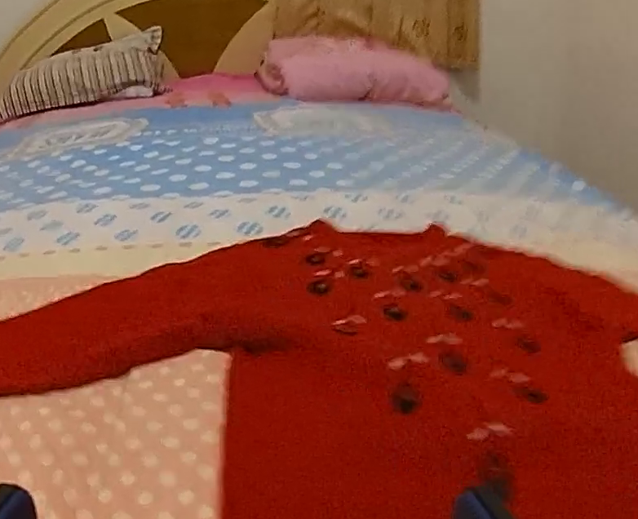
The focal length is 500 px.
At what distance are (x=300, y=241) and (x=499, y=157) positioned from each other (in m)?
0.659

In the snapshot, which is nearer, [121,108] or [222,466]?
[222,466]

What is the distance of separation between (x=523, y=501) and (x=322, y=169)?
645 mm

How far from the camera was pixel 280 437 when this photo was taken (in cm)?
29.4

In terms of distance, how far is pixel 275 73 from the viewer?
1512 mm

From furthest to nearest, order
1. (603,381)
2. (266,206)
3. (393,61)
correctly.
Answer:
(393,61)
(266,206)
(603,381)

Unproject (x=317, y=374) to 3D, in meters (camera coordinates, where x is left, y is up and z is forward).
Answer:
(0.000, -0.081, 0.345)

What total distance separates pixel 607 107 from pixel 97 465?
2.184 meters

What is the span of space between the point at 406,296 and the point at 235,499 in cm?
26.2

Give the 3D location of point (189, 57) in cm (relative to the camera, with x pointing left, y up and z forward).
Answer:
(45.9, 78.6, 175.5)

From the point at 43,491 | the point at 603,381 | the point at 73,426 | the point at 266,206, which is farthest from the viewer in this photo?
the point at 266,206

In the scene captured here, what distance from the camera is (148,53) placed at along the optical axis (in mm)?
1605

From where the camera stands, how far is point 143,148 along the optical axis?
2.984 ft

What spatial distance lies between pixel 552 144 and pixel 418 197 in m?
1.814

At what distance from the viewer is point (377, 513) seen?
0.811 ft

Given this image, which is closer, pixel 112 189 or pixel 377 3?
pixel 112 189

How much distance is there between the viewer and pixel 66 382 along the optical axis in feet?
1.080

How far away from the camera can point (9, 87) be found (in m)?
1.413

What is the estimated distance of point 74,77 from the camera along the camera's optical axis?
145.3 cm

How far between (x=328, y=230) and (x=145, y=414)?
0.323 metres

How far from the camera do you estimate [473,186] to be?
2.613 feet

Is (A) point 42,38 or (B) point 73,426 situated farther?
(A) point 42,38

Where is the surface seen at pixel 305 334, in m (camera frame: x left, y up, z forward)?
(0.010, -0.057, 0.379)
